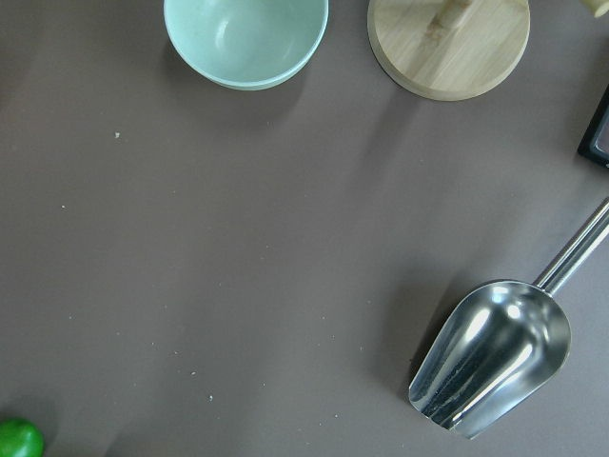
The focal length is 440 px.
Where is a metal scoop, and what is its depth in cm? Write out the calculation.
Pixel: (495, 353)
Endpoints: (495, 281), (560, 367)
Span in pixels = √((560 - 495)² + (367 - 281)²) = 108 px
Actual span ≈ 8.9 cm
Depth = focal length × actual span / span in pixels = 440 × 8.9 / 108 = 36.3 cm
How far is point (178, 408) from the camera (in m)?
0.396
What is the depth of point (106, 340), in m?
0.400
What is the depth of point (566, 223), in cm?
40.7
